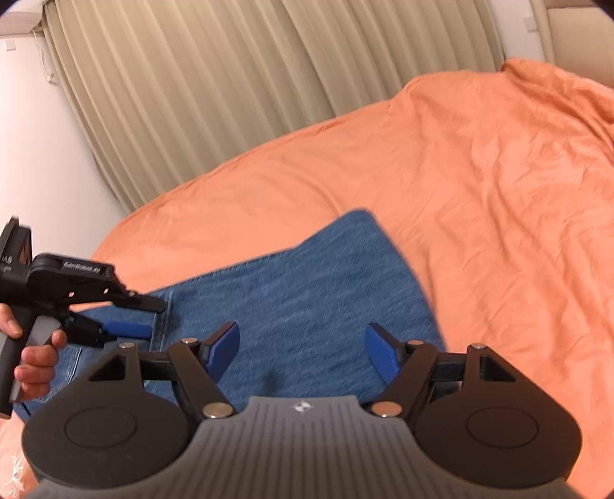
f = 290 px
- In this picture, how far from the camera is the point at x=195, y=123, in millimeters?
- 1256 millimeters
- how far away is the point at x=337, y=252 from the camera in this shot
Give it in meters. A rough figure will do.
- 0.28 meters
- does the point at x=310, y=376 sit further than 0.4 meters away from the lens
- no
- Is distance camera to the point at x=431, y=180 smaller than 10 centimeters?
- no
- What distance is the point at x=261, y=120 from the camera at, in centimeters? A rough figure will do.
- 128 centimeters
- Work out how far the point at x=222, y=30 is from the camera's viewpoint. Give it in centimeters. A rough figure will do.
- 102 centimeters
